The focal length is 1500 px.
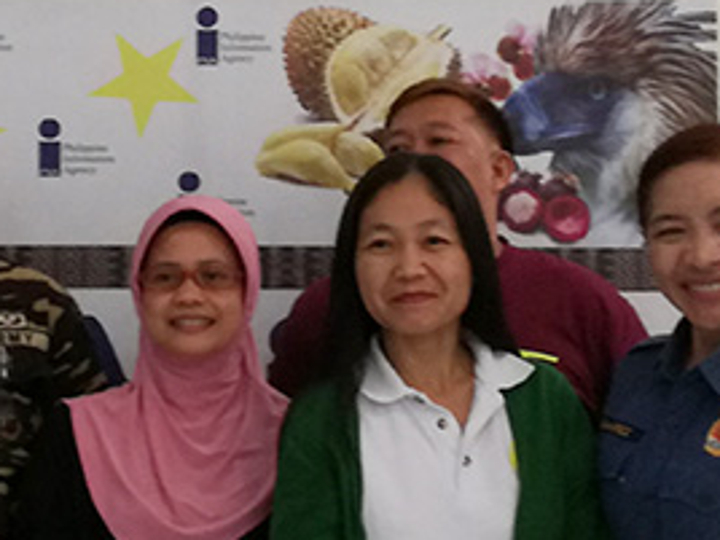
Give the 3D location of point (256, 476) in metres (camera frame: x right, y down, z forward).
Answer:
(-0.15, 0.30, 2.15)

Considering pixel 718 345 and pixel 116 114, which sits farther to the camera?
pixel 116 114

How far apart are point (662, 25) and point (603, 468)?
1299mm

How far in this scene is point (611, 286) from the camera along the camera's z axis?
2896 mm

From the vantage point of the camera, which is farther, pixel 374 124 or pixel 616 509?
pixel 374 124

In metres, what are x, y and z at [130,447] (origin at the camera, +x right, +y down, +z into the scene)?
(-0.33, 0.26, 2.14)

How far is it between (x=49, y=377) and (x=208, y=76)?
0.87 metres

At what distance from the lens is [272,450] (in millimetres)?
2184

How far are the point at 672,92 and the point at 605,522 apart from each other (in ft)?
4.11

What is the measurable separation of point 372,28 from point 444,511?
131 cm

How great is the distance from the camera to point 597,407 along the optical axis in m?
2.42

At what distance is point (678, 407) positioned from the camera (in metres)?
2.05

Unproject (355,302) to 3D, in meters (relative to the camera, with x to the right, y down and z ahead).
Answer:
(-0.01, 0.04, 2.08)

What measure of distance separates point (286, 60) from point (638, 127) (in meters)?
0.70

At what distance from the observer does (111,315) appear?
2.93m

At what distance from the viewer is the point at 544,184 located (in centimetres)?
305

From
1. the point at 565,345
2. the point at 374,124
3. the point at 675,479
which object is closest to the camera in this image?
the point at 675,479

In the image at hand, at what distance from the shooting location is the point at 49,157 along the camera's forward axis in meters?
2.92

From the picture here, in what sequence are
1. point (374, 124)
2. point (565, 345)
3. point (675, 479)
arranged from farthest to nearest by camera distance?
point (374, 124) > point (565, 345) > point (675, 479)

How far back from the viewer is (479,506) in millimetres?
1987

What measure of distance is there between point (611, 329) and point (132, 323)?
0.94 meters

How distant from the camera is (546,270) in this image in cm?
261

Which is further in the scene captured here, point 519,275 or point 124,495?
point 519,275
